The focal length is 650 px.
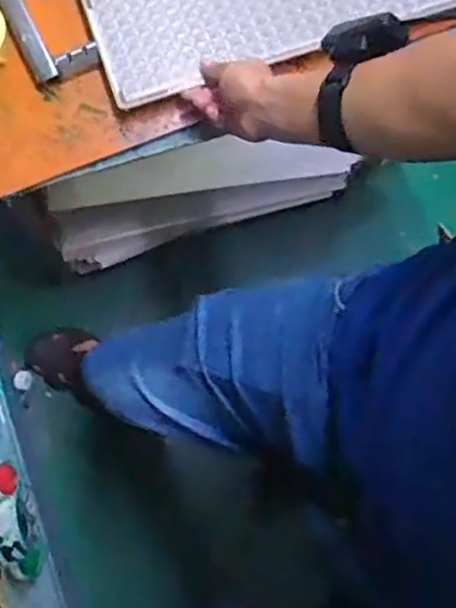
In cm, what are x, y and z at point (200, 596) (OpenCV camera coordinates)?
(-5.5, 50.5, 124.6)

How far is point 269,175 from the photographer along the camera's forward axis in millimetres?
1162

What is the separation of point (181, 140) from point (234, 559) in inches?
32.58

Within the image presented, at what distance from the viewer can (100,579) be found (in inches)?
47.99

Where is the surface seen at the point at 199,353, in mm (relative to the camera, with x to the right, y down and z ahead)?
(-30, 46, 667)

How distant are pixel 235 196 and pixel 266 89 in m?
0.581

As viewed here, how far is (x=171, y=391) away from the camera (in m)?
0.703

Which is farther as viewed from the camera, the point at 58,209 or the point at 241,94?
the point at 58,209

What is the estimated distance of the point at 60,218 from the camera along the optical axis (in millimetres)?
1147

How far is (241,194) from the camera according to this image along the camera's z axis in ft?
3.867

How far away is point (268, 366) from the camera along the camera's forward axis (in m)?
0.615

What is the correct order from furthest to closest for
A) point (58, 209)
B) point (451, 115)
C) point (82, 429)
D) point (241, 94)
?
point (82, 429), point (58, 209), point (241, 94), point (451, 115)

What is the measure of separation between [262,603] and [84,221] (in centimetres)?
73.6

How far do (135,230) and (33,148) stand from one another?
18.98 inches

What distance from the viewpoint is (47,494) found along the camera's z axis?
1254 mm

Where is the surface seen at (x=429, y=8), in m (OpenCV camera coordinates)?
(0.230, -0.339, 0.732)

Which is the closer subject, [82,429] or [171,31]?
[171,31]

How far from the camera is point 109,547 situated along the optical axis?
4.038 ft

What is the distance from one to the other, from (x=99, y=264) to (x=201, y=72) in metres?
0.583

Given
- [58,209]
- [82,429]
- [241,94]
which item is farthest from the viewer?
[82,429]

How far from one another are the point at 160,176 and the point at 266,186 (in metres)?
0.194

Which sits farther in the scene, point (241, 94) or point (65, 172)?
point (65, 172)

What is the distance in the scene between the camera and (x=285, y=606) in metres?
1.254
